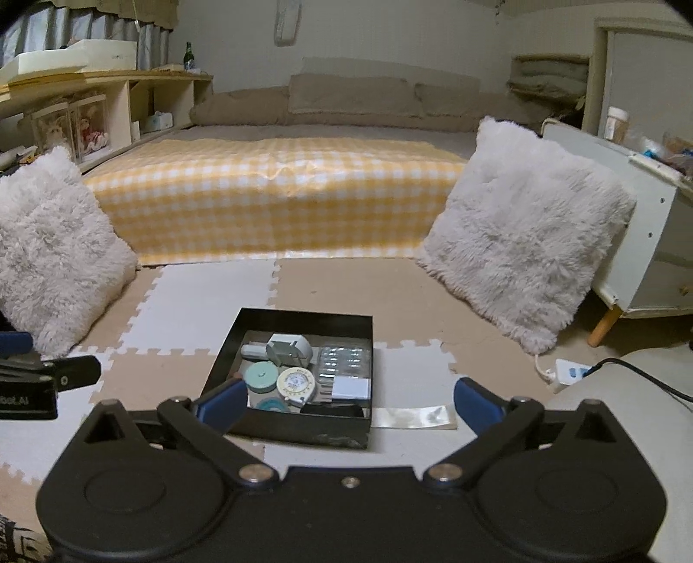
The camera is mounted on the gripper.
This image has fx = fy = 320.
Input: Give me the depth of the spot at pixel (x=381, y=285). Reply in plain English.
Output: Relative to the camera, the spot at pixel (x=381, y=285) sits at a depth of 25.8 in.
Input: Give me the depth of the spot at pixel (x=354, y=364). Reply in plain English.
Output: Relative to the camera, the spot at pixel (x=354, y=364) sits at a depth of 18.2 in.
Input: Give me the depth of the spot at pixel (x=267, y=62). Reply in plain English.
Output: Relative to the camera, the spot at pixel (x=267, y=62) sits at a depth of 59.7 in.
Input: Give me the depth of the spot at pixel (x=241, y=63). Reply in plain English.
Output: Relative to the camera, the spot at pixel (x=241, y=63) sits at a depth of 58.5 in.
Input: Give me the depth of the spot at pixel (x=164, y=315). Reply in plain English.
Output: Relative to the camera, the spot at pixel (x=164, y=315) sits at a depth of 21.3 in.
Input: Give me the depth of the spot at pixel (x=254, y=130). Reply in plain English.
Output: Relative to the camera, the spot at pixel (x=254, y=130) sits at a depth of 54.1 in.
